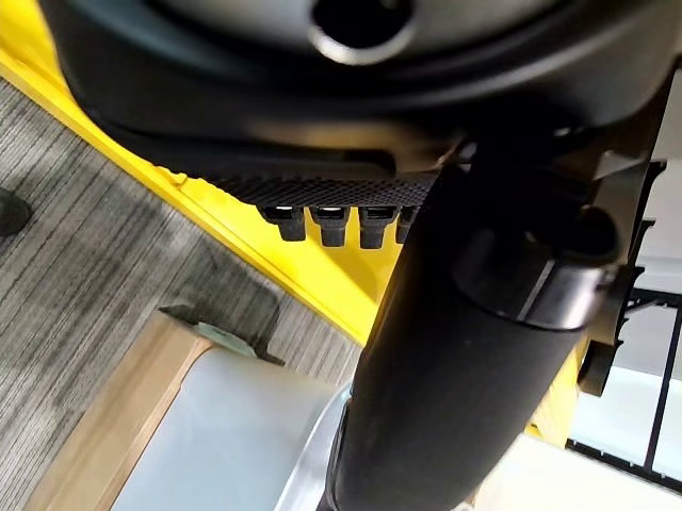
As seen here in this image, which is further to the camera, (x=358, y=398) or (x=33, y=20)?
(x=33, y=20)

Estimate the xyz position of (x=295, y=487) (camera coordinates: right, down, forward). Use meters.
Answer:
(-0.048, 0.171, 0.253)

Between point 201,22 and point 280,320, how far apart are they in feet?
2.543

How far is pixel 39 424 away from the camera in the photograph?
488 mm

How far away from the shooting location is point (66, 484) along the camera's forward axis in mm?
442

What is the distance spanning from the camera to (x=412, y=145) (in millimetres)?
57

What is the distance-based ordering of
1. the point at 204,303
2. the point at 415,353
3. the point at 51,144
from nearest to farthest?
the point at 415,353
the point at 51,144
the point at 204,303

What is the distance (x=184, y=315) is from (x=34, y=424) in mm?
259

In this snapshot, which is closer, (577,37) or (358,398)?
(577,37)

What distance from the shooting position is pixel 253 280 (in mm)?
710

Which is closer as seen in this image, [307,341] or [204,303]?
[204,303]

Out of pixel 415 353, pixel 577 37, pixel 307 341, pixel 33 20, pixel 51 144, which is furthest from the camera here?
pixel 307 341

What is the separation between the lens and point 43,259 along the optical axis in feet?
1.536

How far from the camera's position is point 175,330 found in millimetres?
506

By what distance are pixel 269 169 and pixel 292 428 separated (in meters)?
0.272

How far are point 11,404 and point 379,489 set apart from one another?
25.88 inches

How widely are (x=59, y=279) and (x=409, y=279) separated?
0.626 metres

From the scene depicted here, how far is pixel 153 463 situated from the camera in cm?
38.7

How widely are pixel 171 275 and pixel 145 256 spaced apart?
0.054 meters

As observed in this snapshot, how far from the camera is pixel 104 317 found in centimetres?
53.3

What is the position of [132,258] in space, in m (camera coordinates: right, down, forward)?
(-0.381, -0.018, 0.548)

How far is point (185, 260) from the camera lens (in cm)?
60.7

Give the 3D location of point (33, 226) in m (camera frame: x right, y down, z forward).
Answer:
(-0.462, -0.061, 0.455)
